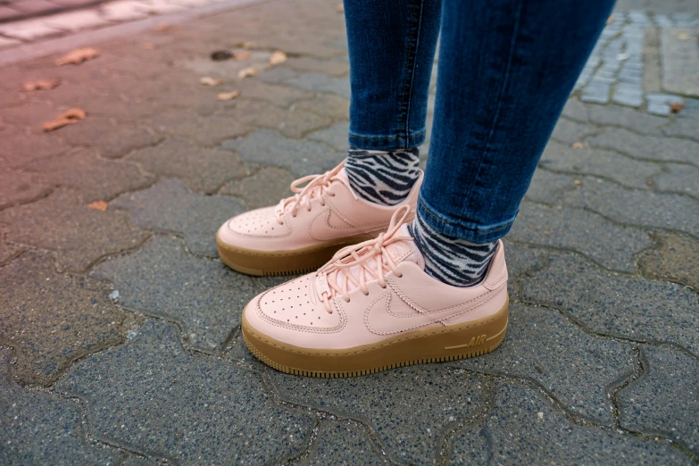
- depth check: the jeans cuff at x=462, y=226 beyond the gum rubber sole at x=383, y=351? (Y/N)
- N
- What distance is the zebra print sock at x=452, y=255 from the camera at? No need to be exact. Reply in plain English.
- Looking through the camera, the zebra print sock at x=452, y=255 is about 48 cm away.
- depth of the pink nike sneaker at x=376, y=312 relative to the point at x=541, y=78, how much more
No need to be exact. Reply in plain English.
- Depth-wise, the pink nike sneaker at x=376, y=312 exceeds the point at x=541, y=78 by 14 cm.
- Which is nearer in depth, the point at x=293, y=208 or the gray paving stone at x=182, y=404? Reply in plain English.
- Comparing the point at x=293, y=208 with the gray paving stone at x=182, y=404, the nearer to the camera is the gray paving stone at x=182, y=404.
